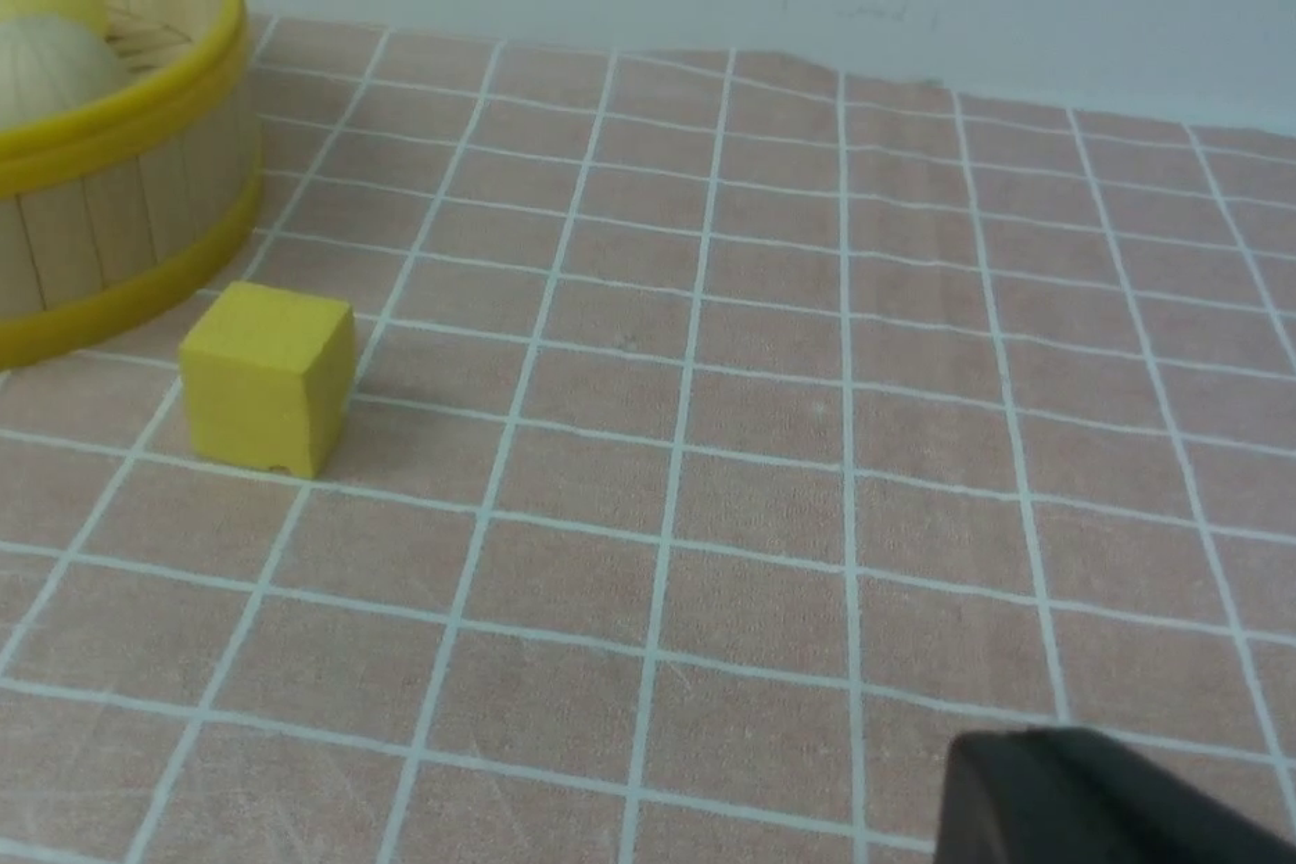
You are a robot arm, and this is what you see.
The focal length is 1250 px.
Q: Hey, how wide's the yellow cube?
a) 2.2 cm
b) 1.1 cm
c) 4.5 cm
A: c
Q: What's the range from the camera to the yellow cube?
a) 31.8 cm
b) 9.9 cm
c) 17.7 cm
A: a
